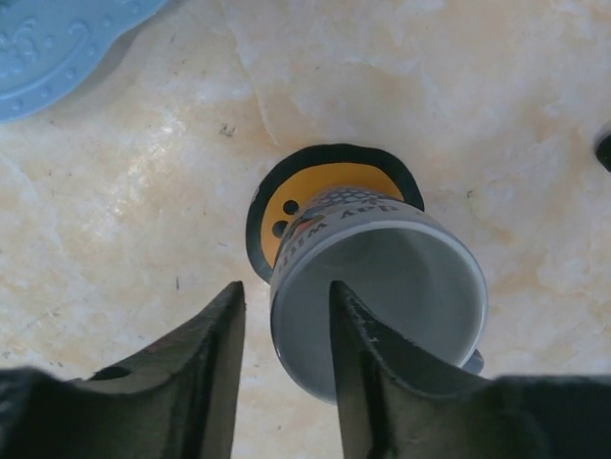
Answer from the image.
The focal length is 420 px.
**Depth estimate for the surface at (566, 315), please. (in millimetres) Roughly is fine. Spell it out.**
Two hundred forty-eight millimetres

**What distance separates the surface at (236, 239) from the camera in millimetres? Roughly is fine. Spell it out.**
Two hundred sixteen millimetres

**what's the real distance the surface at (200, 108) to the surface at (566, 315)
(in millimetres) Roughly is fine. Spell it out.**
Two hundred thirty-four millimetres

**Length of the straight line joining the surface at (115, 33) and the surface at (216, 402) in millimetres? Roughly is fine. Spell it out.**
One hundred forty-eight millimetres

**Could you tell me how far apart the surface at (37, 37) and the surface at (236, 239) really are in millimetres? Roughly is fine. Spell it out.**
One hundred twenty-one millimetres

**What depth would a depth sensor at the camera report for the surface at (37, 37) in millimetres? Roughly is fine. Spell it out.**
One hundred sixty-nine millimetres

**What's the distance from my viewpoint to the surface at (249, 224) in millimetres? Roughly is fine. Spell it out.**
Two hundred twelve millimetres

